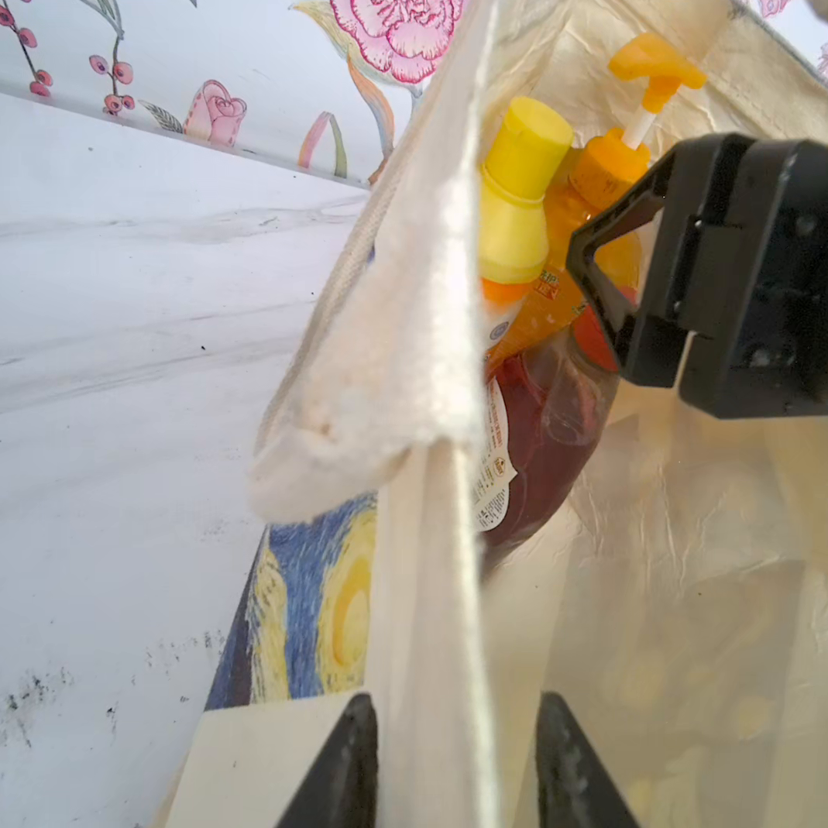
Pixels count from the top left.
Query: In this image, how far are the gripper's fingertips from the orange bottle near (613, 163) (cm)? Round it.
Result: 22
Query: Does the end effector need a leftward or rightward shift to align with the dark-red bottle near (551, 392)?
Result: right
Query: What's the range from the camera to the dark-red bottle near (551, 392) (cm)? Round it.
Result: 23
